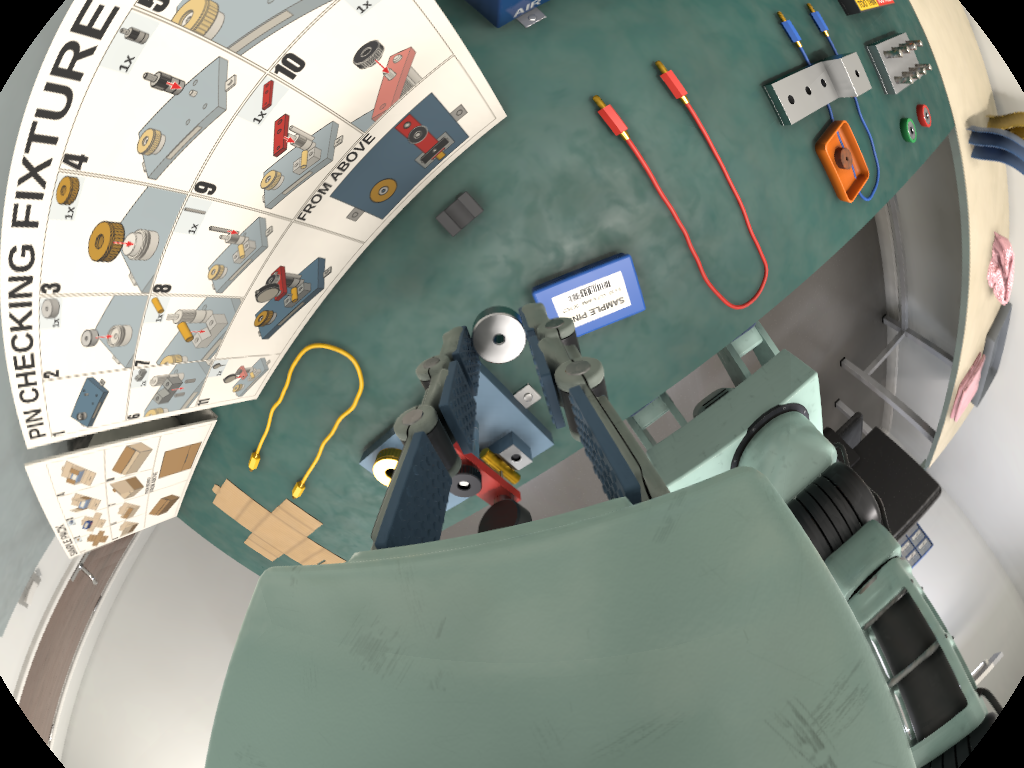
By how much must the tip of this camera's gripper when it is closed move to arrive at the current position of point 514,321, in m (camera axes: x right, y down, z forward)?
(0.007, -0.017, 0.010)

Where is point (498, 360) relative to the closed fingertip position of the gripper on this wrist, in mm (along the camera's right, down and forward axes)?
(-2, 2, 21)

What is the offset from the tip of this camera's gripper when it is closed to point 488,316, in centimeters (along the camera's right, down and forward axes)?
(-0.6, -1.9, 0.8)

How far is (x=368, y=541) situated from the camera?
52.0 centimetres

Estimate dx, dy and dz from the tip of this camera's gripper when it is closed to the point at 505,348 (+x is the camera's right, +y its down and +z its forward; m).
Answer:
(0.002, -0.004, 0.017)

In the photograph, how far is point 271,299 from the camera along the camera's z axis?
25.6cm

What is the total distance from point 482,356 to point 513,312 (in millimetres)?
29

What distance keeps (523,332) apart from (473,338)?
26 millimetres

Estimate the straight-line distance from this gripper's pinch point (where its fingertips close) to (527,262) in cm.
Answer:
18.1

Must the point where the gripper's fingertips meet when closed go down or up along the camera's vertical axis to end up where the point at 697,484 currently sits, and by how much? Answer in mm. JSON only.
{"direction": "down", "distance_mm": 29}

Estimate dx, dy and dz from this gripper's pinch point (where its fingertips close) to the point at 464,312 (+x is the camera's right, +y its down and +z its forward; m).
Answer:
(-0.041, -0.055, 0.171)

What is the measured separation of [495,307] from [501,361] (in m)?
0.03

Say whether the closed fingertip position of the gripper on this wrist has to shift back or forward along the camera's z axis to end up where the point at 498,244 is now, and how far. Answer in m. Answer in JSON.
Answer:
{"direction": "forward", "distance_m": 0.140}

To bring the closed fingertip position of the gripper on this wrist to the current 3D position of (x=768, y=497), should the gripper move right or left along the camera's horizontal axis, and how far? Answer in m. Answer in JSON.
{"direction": "right", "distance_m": 0.040}

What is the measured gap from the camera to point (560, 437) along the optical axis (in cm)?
42.7

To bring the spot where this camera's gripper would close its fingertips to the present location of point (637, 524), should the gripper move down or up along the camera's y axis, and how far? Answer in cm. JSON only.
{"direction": "down", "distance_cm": 3.3}

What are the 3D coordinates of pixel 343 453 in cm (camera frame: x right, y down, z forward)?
(-22.0, 9.1, 42.2)

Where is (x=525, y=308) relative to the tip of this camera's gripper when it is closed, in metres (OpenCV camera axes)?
(0.012, -0.022, 0.003)

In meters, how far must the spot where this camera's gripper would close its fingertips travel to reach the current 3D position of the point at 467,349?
0.02

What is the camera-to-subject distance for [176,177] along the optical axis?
105 millimetres
